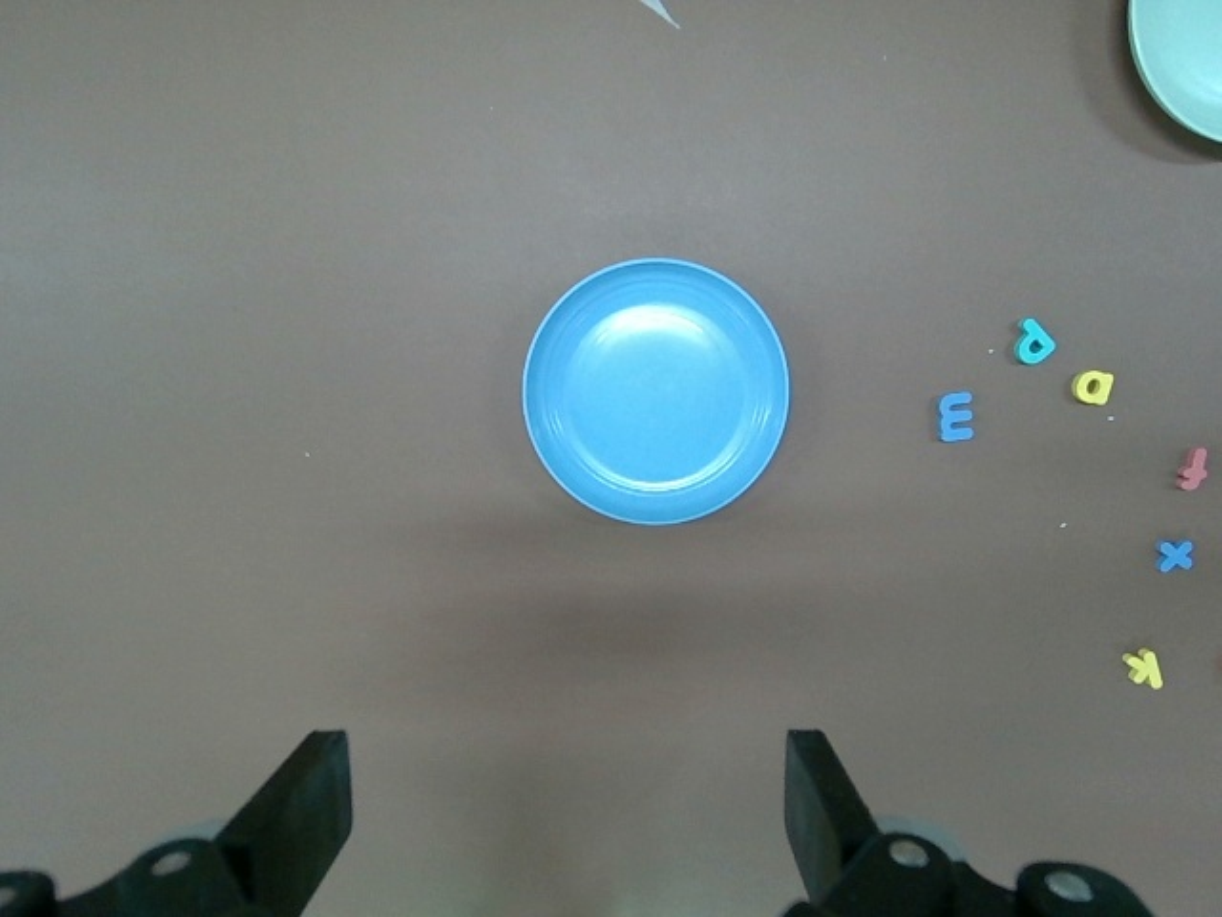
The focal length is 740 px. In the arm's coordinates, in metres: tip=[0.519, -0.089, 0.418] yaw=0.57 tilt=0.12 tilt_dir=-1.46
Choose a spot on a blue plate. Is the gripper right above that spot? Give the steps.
Blue plate: pixel (655, 381)
Where the gripper would land: (633, 441)
Offset right in the picture ~ 0.019 m
Offset up in the picture ~ 0.046 m
Picture right, in the arm's axes = (cos(yaw), sin(yaw)) = (cos(0.57), sin(0.57)) = (0.842, 0.540)
Picture up, in the arm's axes = (-sin(yaw), cos(yaw)) = (-0.540, 0.842)
Move = offset right * picture right + offset up * picture up = 0.019 * (0.842, 0.540) + 0.046 * (-0.540, 0.842) = (-0.009, 0.049) m
New position = tip + move = (0.519, -0.089) + (-0.009, 0.049) = (0.510, -0.040) m
Distance to move = sqrt((-0.009)**2 + 0.049**2) = 0.050 m
Lined up (within 0.02 m)? 0.050 >= 0.02, so no
